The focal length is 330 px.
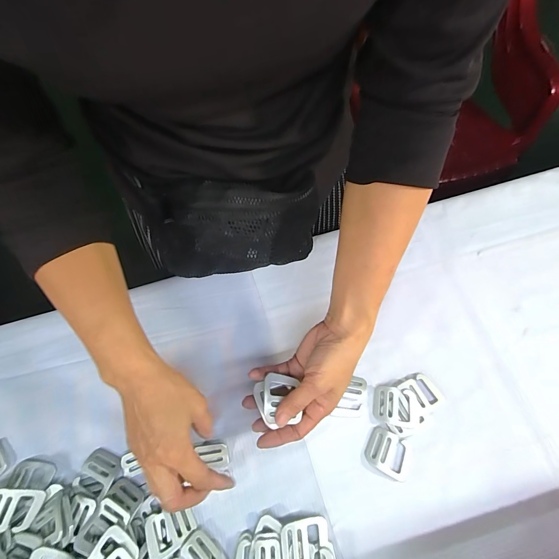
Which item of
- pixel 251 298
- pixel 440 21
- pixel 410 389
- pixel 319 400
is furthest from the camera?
pixel 251 298

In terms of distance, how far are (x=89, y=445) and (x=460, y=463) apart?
0.404 meters

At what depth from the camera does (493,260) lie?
43.2 centimetres

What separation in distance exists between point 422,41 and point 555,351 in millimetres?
381

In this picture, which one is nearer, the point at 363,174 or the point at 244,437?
the point at 363,174

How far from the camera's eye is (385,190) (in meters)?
0.266

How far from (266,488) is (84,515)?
0.600ft

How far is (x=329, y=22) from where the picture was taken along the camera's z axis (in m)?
0.173

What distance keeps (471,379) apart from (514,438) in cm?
7.1

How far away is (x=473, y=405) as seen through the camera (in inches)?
14.38

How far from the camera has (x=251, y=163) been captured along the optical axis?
0.308 m

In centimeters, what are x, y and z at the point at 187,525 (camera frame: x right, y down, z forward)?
(-9.2, 24.6, 32.5)

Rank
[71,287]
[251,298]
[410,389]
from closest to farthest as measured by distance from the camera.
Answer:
[71,287], [410,389], [251,298]

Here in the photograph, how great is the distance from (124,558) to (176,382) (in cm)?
17.2

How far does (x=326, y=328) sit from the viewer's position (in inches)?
12.76

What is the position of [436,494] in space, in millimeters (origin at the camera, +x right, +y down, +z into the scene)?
(160, 219, 331)

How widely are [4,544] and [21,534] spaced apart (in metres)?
0.015

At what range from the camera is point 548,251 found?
0.444 m

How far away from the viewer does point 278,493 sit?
13.37 inches

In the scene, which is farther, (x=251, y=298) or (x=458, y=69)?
(x=251, y=298)

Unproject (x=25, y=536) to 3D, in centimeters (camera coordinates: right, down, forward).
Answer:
(-24.9, 25.3, 32.0)

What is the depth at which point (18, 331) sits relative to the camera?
424 mm

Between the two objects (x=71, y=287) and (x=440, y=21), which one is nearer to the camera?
(x=440, y=21)
